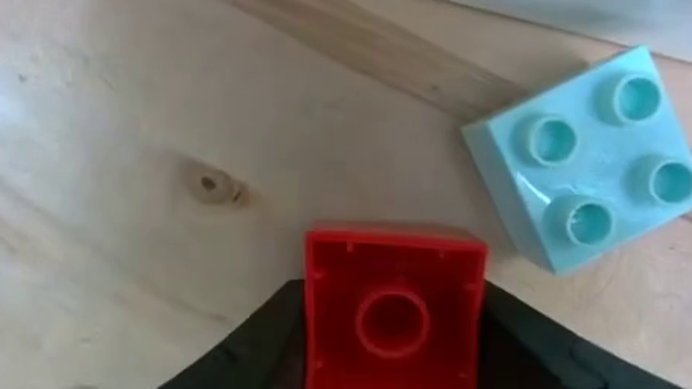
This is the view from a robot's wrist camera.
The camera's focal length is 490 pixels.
| greater camera distance (the point at (9, 382), the light blue brick located at (587, 157)) | the point at (9, 382) |
| depth of the small red brick located at (391, 316) | 86 mm |
| the point at (419, 286) depth (from camera) | 85 mm |
| camera-to-point at (78, 338) distance | 103 mm |
